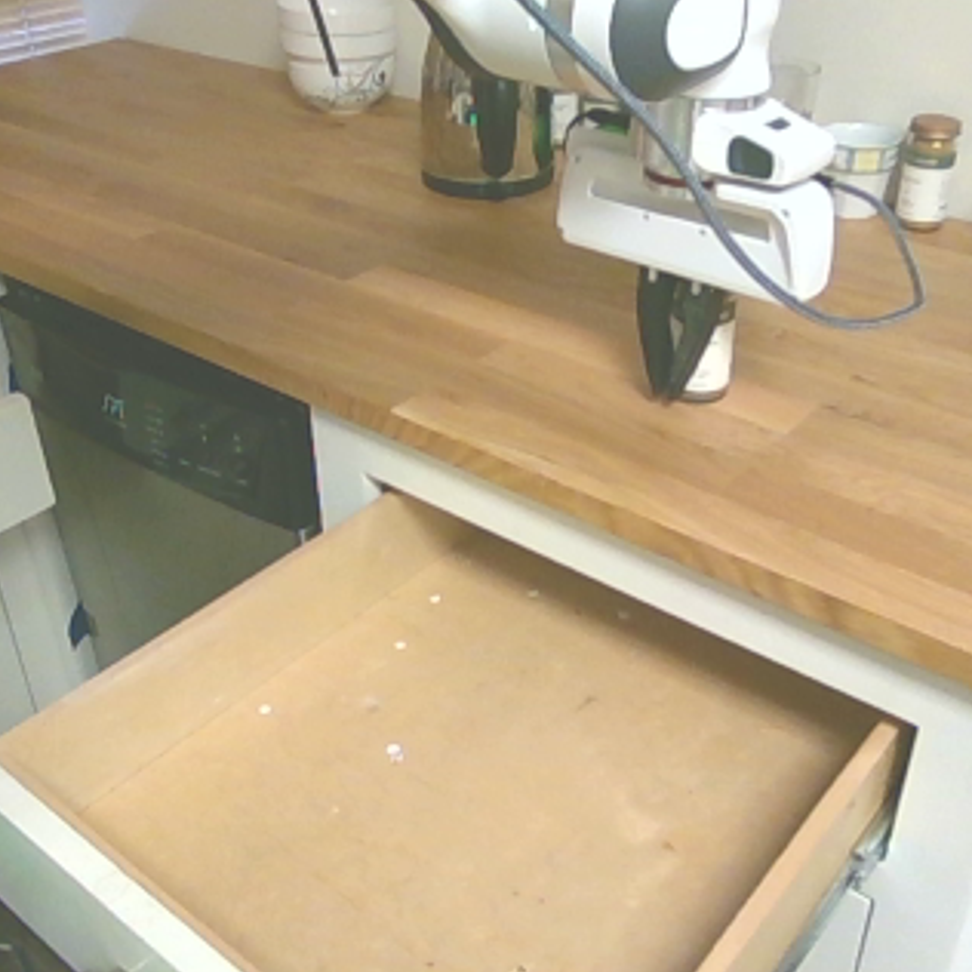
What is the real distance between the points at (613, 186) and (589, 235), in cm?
4.2
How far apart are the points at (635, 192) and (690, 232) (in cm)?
5.1
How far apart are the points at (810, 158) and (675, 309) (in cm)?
15.7
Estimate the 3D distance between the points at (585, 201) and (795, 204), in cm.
16.5
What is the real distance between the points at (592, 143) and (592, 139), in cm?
0.7
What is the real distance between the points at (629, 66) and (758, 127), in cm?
12.4
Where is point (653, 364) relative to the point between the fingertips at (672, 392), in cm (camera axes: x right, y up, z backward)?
-1.5, 1.9, 1.2
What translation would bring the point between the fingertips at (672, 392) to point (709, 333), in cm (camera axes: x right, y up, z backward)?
1.9, 3.8, 3.8
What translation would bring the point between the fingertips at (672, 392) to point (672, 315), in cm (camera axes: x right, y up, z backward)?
-0.4, 5.3, 2.4
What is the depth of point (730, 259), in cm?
77.2
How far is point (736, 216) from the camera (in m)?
0.760
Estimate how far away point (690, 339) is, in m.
0.826
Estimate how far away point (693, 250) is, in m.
0.788
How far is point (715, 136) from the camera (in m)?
0.726
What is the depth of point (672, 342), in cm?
85.6
